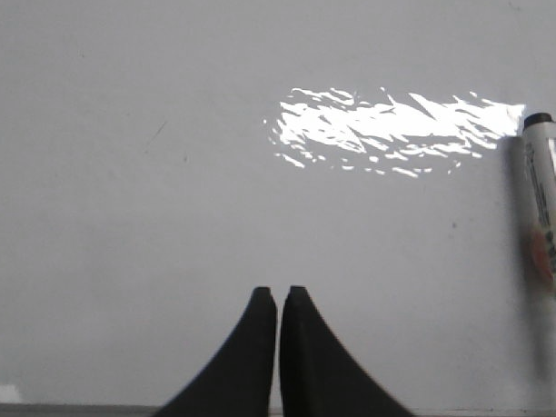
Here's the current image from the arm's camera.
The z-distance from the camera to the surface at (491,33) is 25.3 cm.
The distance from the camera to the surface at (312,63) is 24.2 cm.
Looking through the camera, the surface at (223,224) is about 21.6 cm away.
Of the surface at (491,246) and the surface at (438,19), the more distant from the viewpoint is the surface at (438,19).
